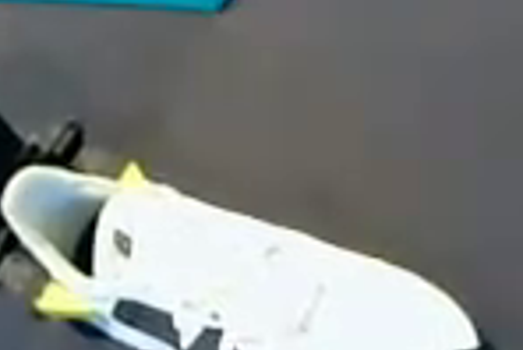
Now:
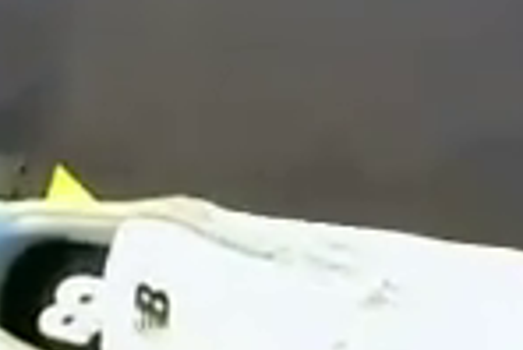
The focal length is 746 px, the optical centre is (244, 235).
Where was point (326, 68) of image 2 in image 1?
[341, 123]
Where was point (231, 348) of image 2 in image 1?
[159, 278]
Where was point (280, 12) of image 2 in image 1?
[324, 78]
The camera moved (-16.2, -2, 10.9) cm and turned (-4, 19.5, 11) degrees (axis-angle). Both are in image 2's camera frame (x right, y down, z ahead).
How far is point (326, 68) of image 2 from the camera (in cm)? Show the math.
In image 1: (341, 123)
Lens distortion: small
Corrected for the turn = (341, 123) rotated by (4, -19.5, -11) degrees = (56, 74)
Disparity in x = 56 - 326 = -270 px
Pixels from centre = 56 - 244 = -188 px
Depth = (focal length * move right - pixels from centre * move ahead) / disparity = (746 * (-16.2) - (-188) * 10.9) / (-270) = (-12085.2 - (-2049.2)) / (-270) = -10036 / (-270) = 37.2 cm
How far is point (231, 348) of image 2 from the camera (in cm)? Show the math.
In image 1: (159, 278)
Lens distortion: small
Corrected for the turn = (159, 278) rotated by (4, -19.5, -11) degrees = (-112, 271)
Disparity in x = -112 - 231 = -343 px
Pixels from centre = -112 - 244 = -356 px
Depth = (focal length * move right - pixels from centre * move ahead) / disparity = (746 * (-16.2) - (-356) * 10.9) / (-343) = (-12085.2 - (-3880.4)) / (-343) = -8204.8 / (-343) = 23.9 cm
